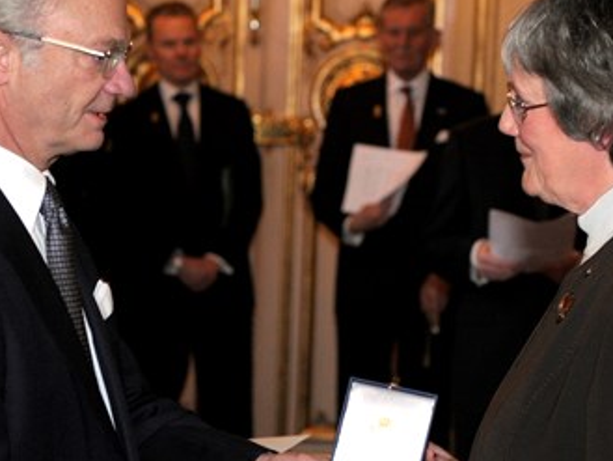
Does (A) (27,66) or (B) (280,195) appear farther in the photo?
(B) (280,195)

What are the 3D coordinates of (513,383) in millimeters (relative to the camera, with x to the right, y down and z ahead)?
(310, 229, 2617)

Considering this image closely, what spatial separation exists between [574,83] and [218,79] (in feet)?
19.8

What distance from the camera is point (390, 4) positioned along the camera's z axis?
24.5 feet

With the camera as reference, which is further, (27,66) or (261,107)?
(261,107)

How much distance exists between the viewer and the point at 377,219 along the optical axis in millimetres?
7076

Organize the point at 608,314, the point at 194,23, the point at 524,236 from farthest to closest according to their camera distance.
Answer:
the point at 194,23, the point at 524,236, the point at 608,314

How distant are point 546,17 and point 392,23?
4.99 metres

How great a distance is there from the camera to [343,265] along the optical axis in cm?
747

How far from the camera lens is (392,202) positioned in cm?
710

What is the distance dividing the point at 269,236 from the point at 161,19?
1500 mm

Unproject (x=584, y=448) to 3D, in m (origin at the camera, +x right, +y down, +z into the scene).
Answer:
(0.39, 0.30, 2.42)

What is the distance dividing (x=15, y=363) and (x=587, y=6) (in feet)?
3.14

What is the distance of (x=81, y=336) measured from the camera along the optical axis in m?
2.66

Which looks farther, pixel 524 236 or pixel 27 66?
pixel 524 236

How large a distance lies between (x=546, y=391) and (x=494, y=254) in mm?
3143

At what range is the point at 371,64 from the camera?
8427 mm

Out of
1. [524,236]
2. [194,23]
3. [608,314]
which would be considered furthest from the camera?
[194,23]

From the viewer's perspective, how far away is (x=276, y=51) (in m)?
8.46

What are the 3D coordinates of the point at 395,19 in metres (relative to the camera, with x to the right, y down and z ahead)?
(0.38, -0.90, 7.47)

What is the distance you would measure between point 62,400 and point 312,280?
598cm

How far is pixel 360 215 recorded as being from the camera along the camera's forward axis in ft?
23.3

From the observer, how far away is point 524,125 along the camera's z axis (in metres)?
2.62
